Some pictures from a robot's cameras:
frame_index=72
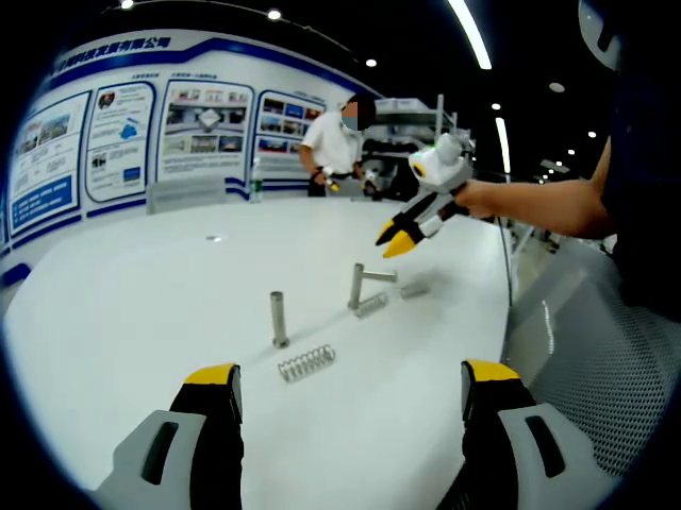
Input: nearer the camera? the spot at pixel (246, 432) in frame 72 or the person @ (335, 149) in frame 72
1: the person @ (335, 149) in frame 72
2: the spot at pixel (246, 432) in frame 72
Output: 2
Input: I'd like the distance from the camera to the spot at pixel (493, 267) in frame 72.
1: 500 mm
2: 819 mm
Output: 1
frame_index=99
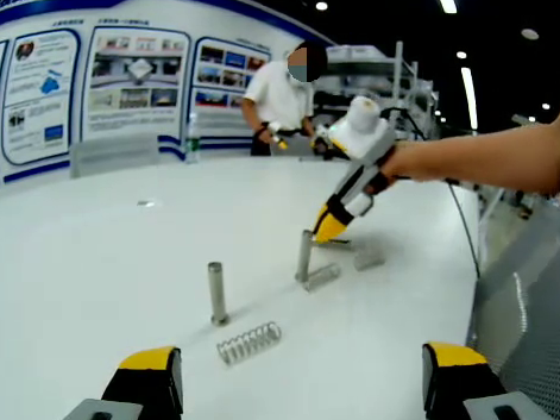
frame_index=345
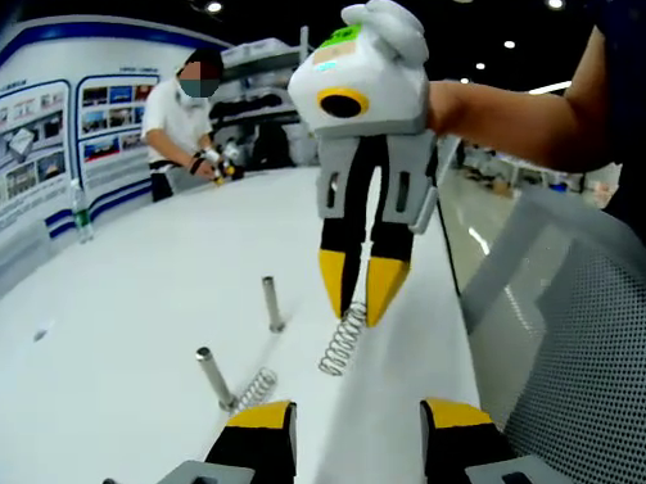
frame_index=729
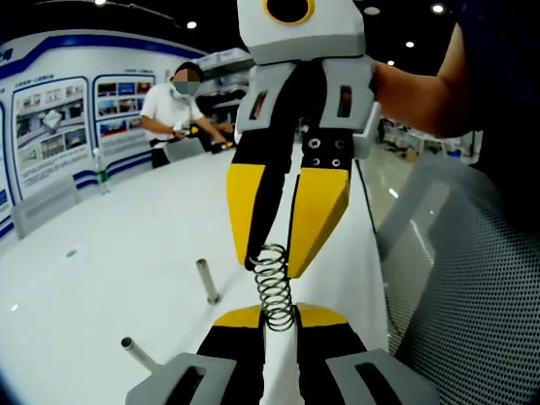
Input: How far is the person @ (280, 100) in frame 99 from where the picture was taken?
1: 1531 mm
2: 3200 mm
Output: 1
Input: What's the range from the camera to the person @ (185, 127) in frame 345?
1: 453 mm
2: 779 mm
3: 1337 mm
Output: 3
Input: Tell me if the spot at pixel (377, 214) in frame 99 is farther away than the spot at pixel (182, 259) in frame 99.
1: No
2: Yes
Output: 2
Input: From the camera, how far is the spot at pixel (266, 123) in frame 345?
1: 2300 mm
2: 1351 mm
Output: 1
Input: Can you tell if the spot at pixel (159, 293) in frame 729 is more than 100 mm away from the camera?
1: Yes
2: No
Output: 1
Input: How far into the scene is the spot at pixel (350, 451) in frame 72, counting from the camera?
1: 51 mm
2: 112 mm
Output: 2
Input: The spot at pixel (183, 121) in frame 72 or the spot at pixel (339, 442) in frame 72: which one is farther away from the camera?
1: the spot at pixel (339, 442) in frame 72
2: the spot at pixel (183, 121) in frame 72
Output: 2
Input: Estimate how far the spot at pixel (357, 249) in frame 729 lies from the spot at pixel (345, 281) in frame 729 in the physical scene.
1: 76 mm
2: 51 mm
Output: 1
